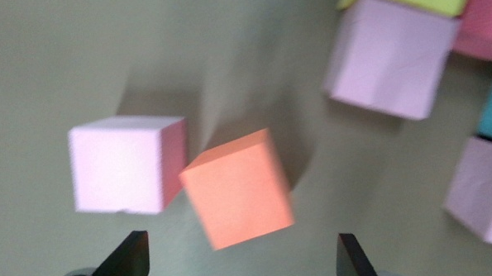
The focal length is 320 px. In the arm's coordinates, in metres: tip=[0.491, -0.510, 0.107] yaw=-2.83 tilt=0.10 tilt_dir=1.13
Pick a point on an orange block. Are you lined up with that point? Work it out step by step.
Orange block: at (236, 185)
Where the gripper would land: (254, 205)
Error right in the picture ≈ -0.011 m
Error up in the picture ≈ 0.014 m
Picture right, in the arm's axes = (cos(yaw), sin(yaw)) = (cos(-2.83), sin(-2.83)) = (-0.952, -0.307)
Picture up, in the arm's axes = (-sin(yaw), cos(yaw)) = (0.307, -0.952)
Move = error right · picture right + error up · picture up = -0.011 · (-0.952, -0.307) + 0.014 · (0.307, -0.952) = (0.015, -0.010) m
Goal = tip + move = (0.491, -0.510) + (0.015, -0.010) = (0.506, -0.520) m
Distance to move = √(0.015² + (-0.010)²) = 0.018 m
Lined up (within 0.02 m)? 0.018 < 0.02, so yes
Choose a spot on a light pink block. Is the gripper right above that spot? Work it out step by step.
Light pink block: at (486, 199)
Where the gripper would land: (254, 205)
Error right in the picture ≈ 0.165 m
Error up in the picture ≈ -0.003 m
Picture right, in the arm's axes = (cos(yaw), sin(yaw)) = (cos(-2.83), sin(-2.83)) = (-0.952, -0.307)
Picture up, in the arm's axes = (-sin(yaw), cos(yaw)) = (0.307, -0.952)
Move = error right · picture right + error up · picture up = 0.165 · (-0.952, -0.307) + (-0.003) · (0.307, -0.952) = (-0.158, -0.048) m
Goal = tip + move = (0.491, -0.510) + (-0.158, -0.048) = (0.333, -0.558) m
Distance to move = √((-0.158)² + (-0.048)²) = 0.165 m
Lined up (within 0.02 m)? 0.165 ≥ 0.02, so no
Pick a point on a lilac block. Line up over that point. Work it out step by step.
Lilac block: at (392, 46)
Where the gripper would land: (254, 205)
Error right in the picture ≈ 0.088 m
Error up in the picture ≈ 0.104 m
Picture right, in the arm's axes = (cos(yaw), sin(yaw)) = (cos(-2.83), sin(-2.83)) = (-0.952, -0.307)
Picture up, in the arm's axes = (-sin(yaw), cos(yaw)) = (0.307, -0.952)
Move = error right · picture right + error up · picture up = 0.088 · (-0.952, -0.307) + 0.104 · (0.307, -0.952) = (-0.052, -0.126) m
Goal = tip + move = (0.491, -0.510) + (-0.052, -0.126) = (0.439, -0.636) m
Distance to move = √((-0.052)² + (-0.126)²) = 0.136 m
Lined up already (within 0.02 m)? 0.136 ≥ 0.02, so no
